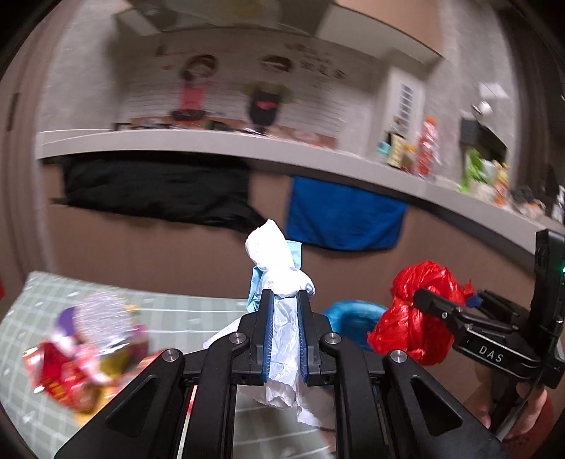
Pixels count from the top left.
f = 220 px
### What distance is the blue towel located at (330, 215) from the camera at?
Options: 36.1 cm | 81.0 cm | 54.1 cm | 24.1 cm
54.1 cm

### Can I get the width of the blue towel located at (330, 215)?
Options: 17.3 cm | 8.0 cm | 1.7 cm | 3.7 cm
17.3 cm

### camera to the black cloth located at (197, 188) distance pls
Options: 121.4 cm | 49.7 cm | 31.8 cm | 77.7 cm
49.7 cm

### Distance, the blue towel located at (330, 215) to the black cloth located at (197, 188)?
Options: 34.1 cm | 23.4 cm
34.1 cm

